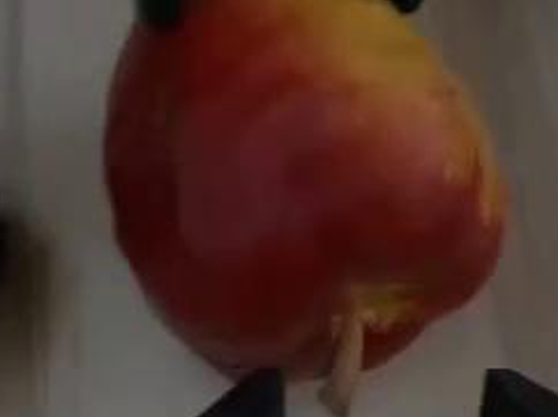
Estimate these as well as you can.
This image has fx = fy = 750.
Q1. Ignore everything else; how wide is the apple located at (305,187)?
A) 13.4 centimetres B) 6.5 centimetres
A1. B

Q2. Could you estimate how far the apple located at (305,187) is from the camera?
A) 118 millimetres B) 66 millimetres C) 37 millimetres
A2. A

